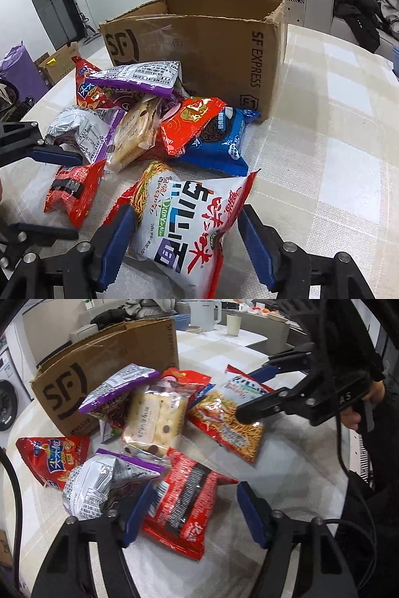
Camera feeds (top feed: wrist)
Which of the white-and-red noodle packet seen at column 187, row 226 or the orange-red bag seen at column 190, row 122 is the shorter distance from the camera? white-and-red noodle packet
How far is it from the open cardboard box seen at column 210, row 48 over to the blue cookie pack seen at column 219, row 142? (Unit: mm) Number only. 86
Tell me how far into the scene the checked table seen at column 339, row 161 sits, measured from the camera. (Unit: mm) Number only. 168
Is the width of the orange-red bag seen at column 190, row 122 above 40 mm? nope
